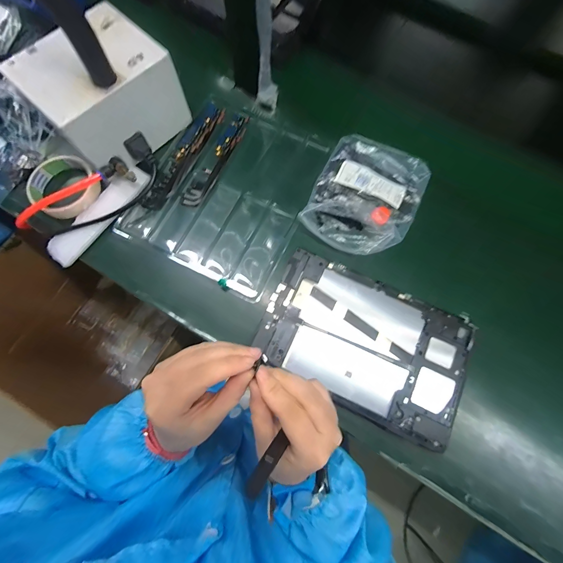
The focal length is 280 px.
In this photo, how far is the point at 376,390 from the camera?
1.047ft

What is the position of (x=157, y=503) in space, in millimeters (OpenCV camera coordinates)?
(-109, 196, 248)

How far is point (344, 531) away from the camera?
0.248 meters

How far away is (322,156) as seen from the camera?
0.424m

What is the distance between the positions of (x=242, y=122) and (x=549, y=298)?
0.534 m

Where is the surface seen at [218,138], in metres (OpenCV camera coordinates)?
(-0.096, -0.217, 0.427)

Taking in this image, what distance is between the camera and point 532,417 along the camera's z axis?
13.87 inches

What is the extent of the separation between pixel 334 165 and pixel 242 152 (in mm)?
138

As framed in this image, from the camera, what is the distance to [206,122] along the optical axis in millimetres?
434

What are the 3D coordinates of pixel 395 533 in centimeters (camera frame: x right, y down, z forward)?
(37.2, 82.2, 91.5)

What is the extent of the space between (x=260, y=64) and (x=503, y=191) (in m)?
0.491

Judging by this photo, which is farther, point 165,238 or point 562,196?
point 562,196

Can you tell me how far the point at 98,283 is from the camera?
0.852 meters

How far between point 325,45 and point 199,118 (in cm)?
68.8

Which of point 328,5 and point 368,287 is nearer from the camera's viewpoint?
point 368,287

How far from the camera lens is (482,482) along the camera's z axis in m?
0.326

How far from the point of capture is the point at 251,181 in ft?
1.341

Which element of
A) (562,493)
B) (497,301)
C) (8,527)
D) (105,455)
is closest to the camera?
(8,527)

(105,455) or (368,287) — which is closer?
(105,455)

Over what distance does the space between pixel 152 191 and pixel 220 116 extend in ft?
0.531

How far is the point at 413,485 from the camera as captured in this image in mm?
943

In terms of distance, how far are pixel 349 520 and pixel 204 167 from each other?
1.489 ft

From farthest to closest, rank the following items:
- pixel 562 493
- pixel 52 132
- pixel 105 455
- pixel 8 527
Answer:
pixel 52 132
pixel 562 493
pixel 105 455
pixel 8 527
